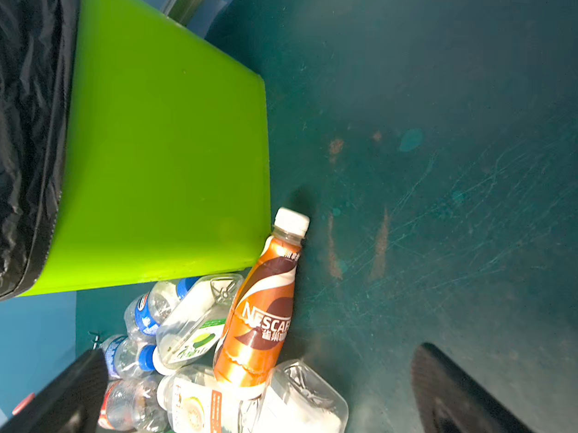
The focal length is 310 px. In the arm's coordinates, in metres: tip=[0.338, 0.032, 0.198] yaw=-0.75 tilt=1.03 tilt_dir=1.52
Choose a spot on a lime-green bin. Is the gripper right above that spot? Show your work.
Lime-green bin: at (163, 147)
Spot straight below the gripper: (439, 311)
Error right in the picture ≈ -0.153 m
Error up in the picture ≈ 0.124 m
Picture right, in the arm's axes = (cos(yaw), sin(yaw)) = (cos(-0.75), sin(-0.75)) = (0.732, -0.682)
Picture up, in the arm's axes = (-sin(yaw), cos(yaw)) = (0.682, 0.732)
Move = error right · picture right + error up · picture up = -0.153 · (0.732, -0.682) + 0.124 · (0.682, 0.732) = (-0.027, 0.195) m
Target = tip + move = (0.338, 0.032) + (-0.027, 0.195) = (0.311, 0.227) m
Length of the move = √((-0.027)² + 0.195²) = 0.197 m
Lined up (within 0.02 m)? 0.197 ≥ 0.02, so no
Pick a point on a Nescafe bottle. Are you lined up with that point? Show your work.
Nescafe bottle: at (260, 314)
Spot straight below the gripper: (439, 311)
Error right in the picture ≈ -0.132 m
Error up in the picture ≈ -0.008 m
Picture right, in the arm's axes = (cos(yaw), sin(yaw)) = (cos(-0.75), sin(-0.75)) = (0.732, -0.682)
Picture up, in the arm's axes = (-sin(yaw), cos(yaw)) = (0.682, 0.732)
Move = error right · picture right + error up · picture up = -0.132 · (0.732, -0.682) + (-0.008) · (0.682, 0.732) = (-0.102, 0.084) m
Target = tip + move = (0.338, 0.032) + (-0.102, 0.084) = (0.236, 0.116) m
Length of the move = √((-0.102)² + 0.084²) = 0.132 m
Lined up (within 0.02 m)? 0.132 ≥ 0.02, so no
